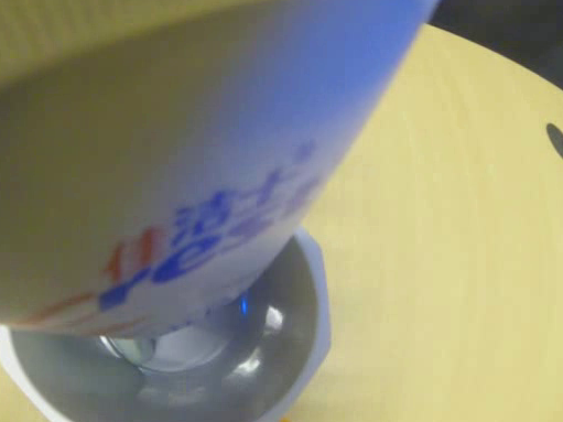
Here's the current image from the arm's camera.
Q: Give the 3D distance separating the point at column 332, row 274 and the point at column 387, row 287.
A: around 3.9 cm
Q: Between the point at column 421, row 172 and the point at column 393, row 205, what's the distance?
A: around 4.4 cm
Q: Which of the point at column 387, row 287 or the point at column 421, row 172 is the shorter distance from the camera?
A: the point at column 387, row 287
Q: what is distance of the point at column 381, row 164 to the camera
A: around 24.5 cm
